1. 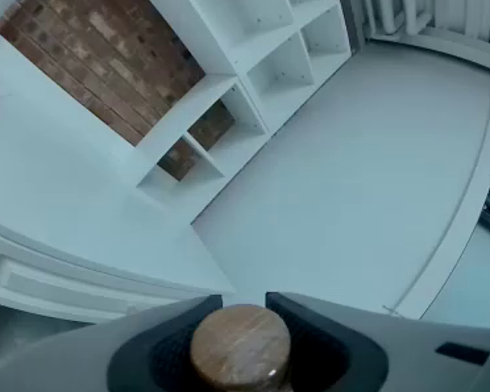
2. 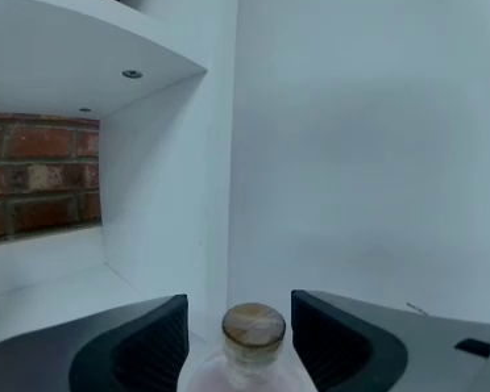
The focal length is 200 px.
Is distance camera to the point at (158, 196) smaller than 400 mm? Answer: yes
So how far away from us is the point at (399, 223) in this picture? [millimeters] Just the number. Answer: 353
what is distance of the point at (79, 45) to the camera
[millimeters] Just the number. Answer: 76
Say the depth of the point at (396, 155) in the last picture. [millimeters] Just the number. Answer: 347
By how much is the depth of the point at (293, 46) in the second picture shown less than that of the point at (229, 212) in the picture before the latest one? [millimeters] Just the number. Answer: 717
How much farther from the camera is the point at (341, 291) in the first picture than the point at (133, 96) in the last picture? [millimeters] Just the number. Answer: 533
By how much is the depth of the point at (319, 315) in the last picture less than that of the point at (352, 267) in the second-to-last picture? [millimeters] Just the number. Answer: 664
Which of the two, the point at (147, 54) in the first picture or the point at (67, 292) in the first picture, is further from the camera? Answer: point at (147, 54) in the first picture
